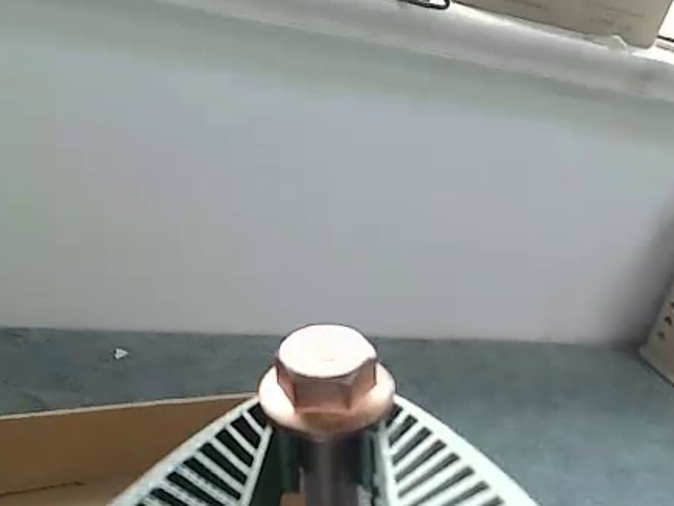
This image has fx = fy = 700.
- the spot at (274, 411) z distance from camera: 11.8 centimetres.
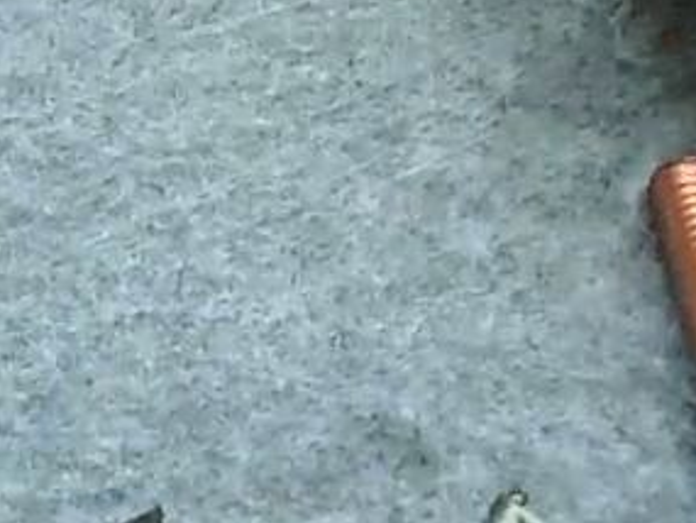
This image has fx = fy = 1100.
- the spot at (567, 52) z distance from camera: 16.5 centimetres.
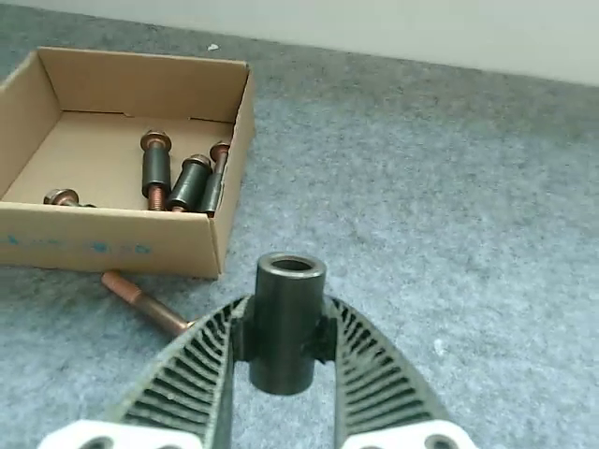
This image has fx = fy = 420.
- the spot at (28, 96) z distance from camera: 29.2 centimetres.
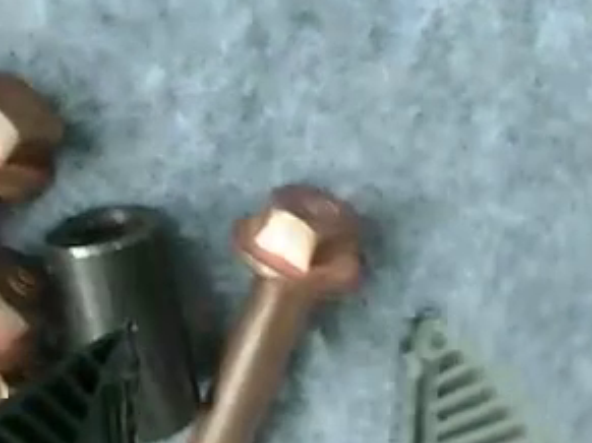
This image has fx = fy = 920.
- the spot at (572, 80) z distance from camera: 13.5 centimetres.
